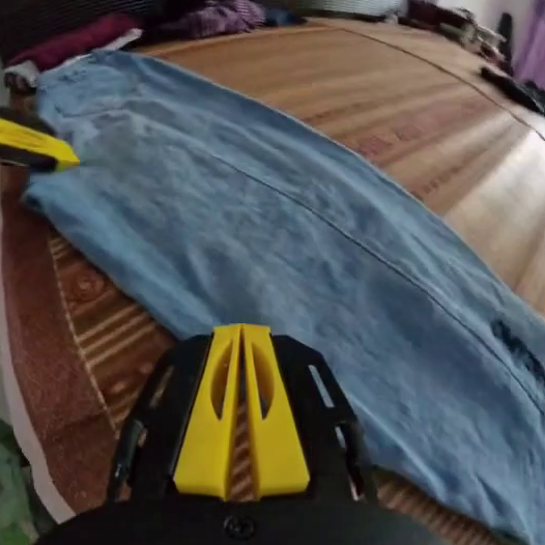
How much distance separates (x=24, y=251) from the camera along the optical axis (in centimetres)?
22.9

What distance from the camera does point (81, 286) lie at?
0.21 metres

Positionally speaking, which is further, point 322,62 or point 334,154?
point 322,62

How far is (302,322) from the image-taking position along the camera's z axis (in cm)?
20.0

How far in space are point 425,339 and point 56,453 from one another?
0.29 m

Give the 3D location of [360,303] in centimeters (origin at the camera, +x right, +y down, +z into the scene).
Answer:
(6.6, 2.2, 21.5)

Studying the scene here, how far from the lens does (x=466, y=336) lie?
0.21 metres

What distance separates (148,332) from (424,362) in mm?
203

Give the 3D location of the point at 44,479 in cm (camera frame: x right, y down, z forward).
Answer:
(-16.5, 15.0, 13.8)

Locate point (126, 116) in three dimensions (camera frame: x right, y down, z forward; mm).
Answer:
(-185, -209, 327)

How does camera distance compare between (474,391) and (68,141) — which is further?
(68,141)

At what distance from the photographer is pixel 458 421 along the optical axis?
6.78 inches

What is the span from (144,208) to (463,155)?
17.93 inches

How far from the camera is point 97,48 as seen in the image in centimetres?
52.1

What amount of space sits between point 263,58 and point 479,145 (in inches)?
18.20

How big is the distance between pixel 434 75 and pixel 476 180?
492 mm

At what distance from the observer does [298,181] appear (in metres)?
0.28

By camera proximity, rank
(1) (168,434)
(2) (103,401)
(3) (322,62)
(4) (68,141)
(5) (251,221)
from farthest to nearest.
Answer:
(3) (322,62) > (4) (68,141) > (5) (251,221) > (2) (103,401) > (1) (168,434)

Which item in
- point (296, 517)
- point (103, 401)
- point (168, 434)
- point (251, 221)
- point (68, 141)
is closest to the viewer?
point (296, 517)

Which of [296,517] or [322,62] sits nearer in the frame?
[296,517]

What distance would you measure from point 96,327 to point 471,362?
11.50 inches

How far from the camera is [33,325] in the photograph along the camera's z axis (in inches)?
7.53

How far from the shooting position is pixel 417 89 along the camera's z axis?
1.723ft
